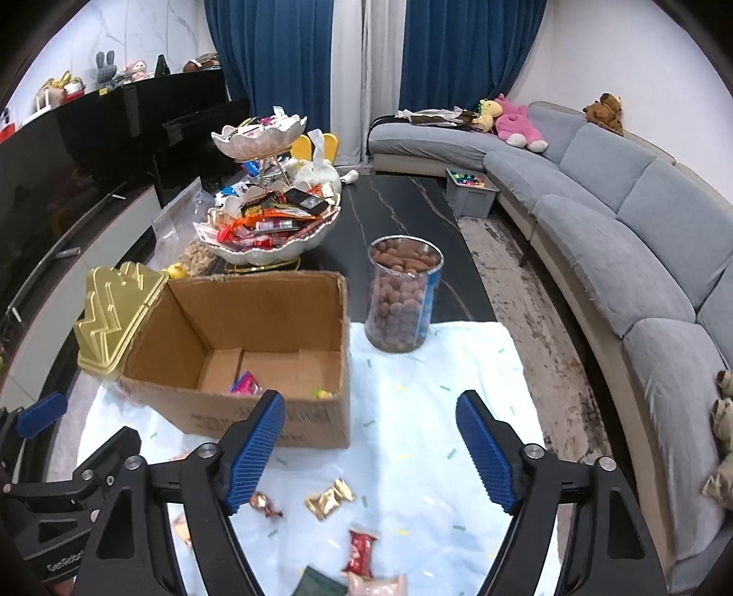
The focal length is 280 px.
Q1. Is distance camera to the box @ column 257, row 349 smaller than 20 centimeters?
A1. No.

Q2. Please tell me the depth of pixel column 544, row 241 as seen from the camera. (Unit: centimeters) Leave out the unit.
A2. 101.4

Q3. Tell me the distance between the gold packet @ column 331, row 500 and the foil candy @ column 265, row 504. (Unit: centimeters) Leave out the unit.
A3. 7.7

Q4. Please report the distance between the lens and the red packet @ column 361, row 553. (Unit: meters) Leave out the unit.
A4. 0.214

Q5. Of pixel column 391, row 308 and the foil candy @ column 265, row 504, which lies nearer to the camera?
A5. foil candy @ column 265, row 504

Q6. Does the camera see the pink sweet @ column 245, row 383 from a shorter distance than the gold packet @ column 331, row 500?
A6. No.

